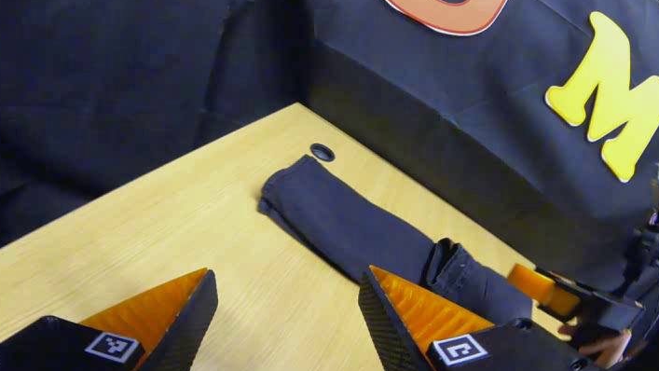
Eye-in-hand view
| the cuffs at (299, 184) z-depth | 46.2 cm |
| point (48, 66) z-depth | 34.5 cm |
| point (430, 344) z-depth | 8.1 cm |
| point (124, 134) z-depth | 61.7 cm |
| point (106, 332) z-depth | 6.6 cm |
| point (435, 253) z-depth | 49.5 cm |
